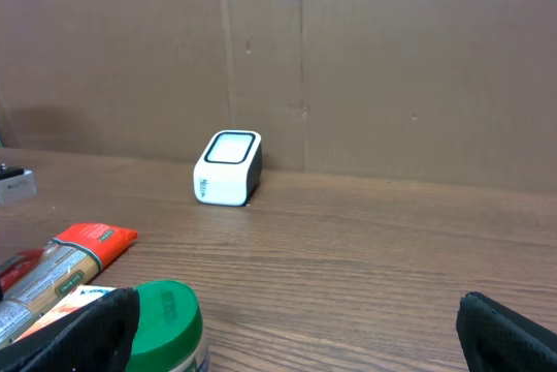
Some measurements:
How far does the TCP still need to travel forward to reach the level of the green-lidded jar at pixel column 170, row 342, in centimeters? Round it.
8 centimeters.

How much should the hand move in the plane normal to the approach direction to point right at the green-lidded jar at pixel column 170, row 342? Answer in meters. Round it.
0.08 meters to the left; 0.11 meters down.

